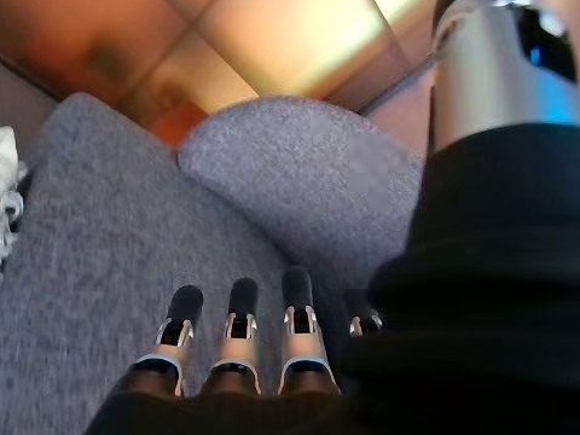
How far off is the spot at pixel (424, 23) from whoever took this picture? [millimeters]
Roughly 1147 millimeters.
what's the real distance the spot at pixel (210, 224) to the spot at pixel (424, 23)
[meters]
About 0.98 meters.
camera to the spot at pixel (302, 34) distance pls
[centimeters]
That's 111 centimeters.
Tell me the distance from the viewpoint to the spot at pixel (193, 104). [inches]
I'd estimate 47 inches.
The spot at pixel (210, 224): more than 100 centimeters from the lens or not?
No.
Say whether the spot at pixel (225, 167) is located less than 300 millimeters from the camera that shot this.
No.
